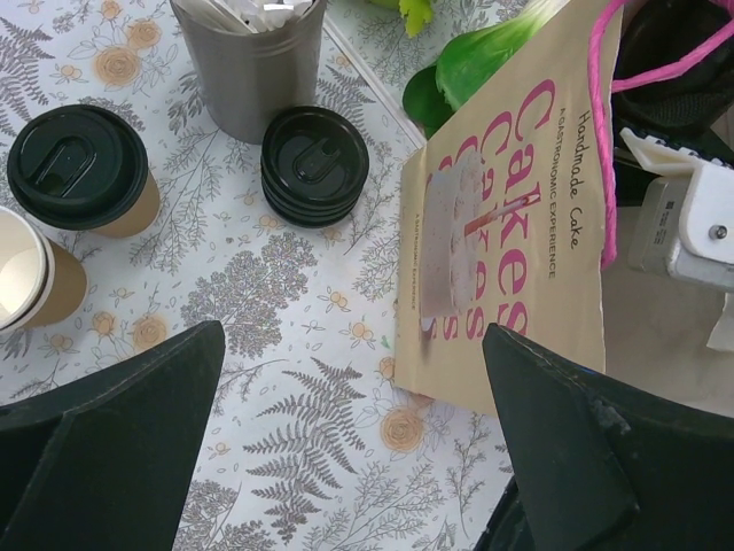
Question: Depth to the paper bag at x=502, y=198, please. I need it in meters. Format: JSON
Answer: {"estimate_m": 0.234}

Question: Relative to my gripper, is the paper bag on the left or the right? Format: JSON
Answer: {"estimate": "right"}

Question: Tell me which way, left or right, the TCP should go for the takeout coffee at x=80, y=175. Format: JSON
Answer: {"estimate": "left"}

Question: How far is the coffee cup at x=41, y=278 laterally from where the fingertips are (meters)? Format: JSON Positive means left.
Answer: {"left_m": 0.202}

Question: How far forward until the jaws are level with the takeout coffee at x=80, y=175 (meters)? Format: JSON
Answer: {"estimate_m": 0.160}

